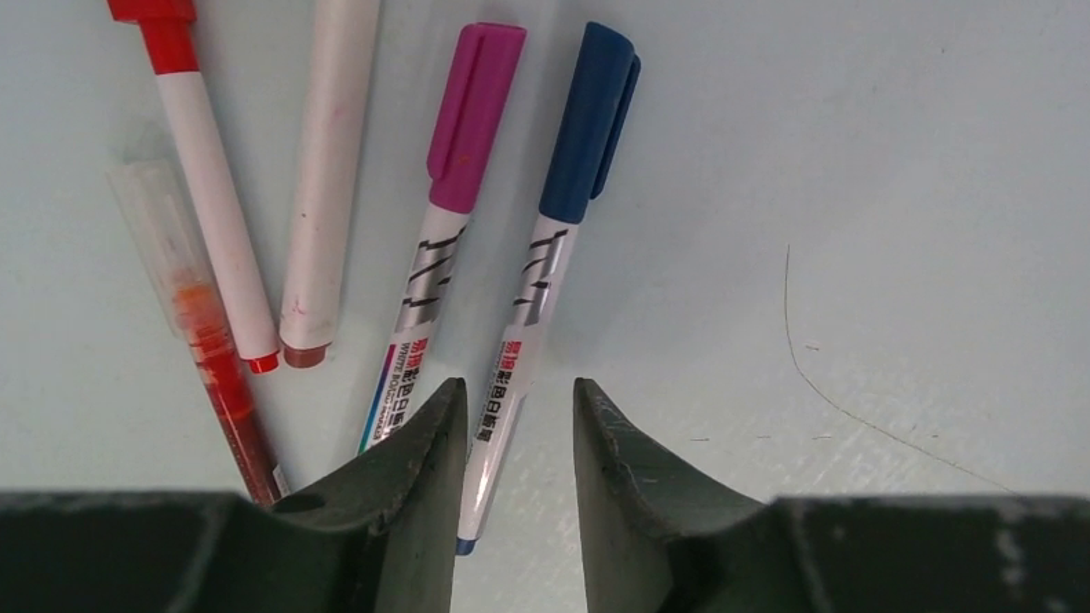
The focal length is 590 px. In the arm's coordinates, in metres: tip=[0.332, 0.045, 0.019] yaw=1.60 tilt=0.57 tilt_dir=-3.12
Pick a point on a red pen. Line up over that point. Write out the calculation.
Red pen: pixel (145, 188)
Spot straight below the gripper: (519, 384)
Gap right in the picture ≈ -0.087 m
Gap up in the picture ≈ 0.051 m
Picture right, in the arm's axes = (cos(yaw), sin(yaw)) = (cos(1.60), sin(1.60)) = (-0.029, 1.000)
Picture up, in the arm's axes = (-sin(yaw), cos(yaw)) = (-1.000, -0.029)
Move = gap right × picture right + gap up × picture up = -0.087 × (-0.029, 1.000) + 0.051 × (-1.000, -0.029) = (-0.048, -0.088) m
New position = tip + move = (0.332, 0.045) + (-0.048, -0.088) = (0.284, -0.043) m
Length of the move = √((-0.048)² + (-0.088)²) = 0.100 m
Lined up before moving (within 0.02 m)? 0.100 ≥ 0.02, so no
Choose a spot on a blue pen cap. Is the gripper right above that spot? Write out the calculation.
Blue pen cap: pixel (595, 102)
Spot straight below the gripper: (519, 384)
Gap right in the picture ≈ 0.017 m
Gap up in the picture ≈ 0.069 m
Picture right, in the arm's axes = (cos(yaw), sin(yaw)) = (cos(1.60), sin(1.60)) = (-0.029, 1.000)
Picture up, in the arm's axes = (-sin(yaw), cos(yaw)) = (-1.000, -0.029)
Move = gap right × picture right + gap up × picture up = 0.017 × (-0.029, 1.000) + 0.069 × (-1.000, -0.029) = (-0.069, 0.015) m
New position = tip + move = (0.332, 0.045) + (-0.069, 0.015) = (0.263, 0.060) m
Length of the move = √((-0.069)² + 0.015²) = 0.071 m
Lined up (within 0.02 m)? 0.071 ≥ 0.02, so no
